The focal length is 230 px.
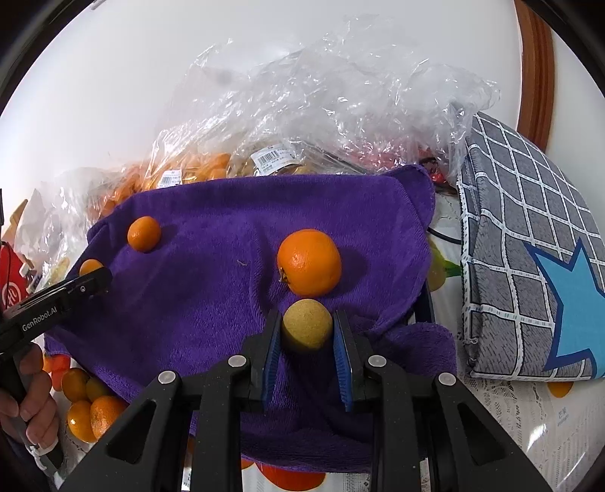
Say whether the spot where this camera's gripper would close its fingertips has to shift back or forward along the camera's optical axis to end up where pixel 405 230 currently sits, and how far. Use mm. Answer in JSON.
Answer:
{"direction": "forward", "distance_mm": 23}

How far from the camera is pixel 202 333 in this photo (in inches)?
5.55

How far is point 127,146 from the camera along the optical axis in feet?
1.085

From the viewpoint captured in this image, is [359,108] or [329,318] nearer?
[329,318]

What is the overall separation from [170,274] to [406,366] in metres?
0.193

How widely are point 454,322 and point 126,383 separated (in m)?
0.216

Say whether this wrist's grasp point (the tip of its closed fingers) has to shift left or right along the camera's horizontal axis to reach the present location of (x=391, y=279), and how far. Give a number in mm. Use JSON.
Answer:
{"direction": "right", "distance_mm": 55}

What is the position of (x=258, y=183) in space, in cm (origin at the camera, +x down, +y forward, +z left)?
(-7.2, 21.5, 4.7)

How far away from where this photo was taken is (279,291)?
6.17 inches

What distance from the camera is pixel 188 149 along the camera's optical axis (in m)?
0.288

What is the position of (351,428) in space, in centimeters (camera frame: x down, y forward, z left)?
(8.4, 9.0, -2.2)

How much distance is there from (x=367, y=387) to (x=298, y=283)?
79mm

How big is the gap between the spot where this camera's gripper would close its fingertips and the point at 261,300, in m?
0.038

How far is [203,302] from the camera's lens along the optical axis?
15.9 cm

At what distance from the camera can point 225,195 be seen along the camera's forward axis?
22.6cm

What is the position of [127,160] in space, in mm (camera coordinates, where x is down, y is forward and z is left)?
(-205, 350, 379)

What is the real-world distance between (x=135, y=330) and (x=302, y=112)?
0.289m

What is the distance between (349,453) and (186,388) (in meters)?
0.067

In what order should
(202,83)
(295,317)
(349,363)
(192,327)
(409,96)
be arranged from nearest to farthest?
(349,363), (295,317), (192,327), (409,96), (202,83)

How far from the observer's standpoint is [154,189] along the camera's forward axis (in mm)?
240

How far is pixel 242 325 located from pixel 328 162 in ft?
0.600

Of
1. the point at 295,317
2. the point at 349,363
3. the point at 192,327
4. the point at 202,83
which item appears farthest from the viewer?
the point at 202,83

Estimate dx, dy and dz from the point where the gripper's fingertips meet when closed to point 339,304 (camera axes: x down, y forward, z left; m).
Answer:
(-0.006, 0.017, -0.020)

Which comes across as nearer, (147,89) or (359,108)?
(359,108)

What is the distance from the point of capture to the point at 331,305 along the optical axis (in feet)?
0.480

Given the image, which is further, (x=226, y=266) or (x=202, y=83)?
(x=202, y=83)

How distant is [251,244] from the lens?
0.193m
